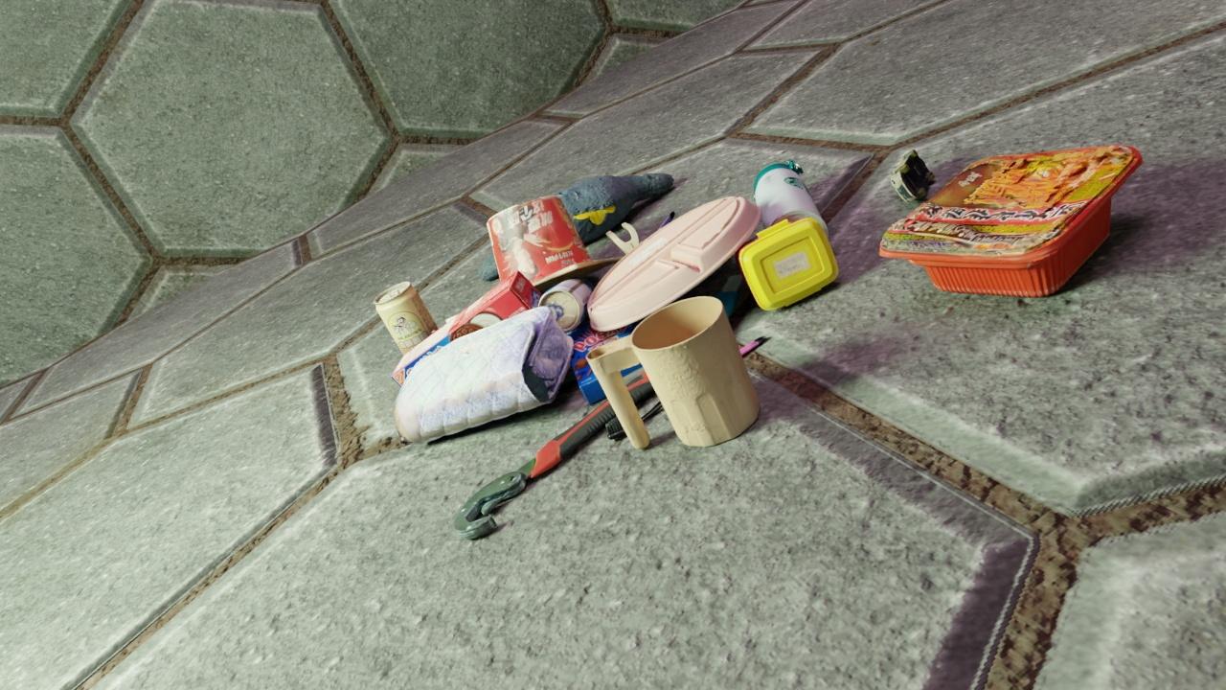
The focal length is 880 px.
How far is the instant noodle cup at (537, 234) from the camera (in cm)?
120.3
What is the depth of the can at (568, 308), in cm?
105.3
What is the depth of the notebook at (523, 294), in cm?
116.2
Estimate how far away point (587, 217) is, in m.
1.35
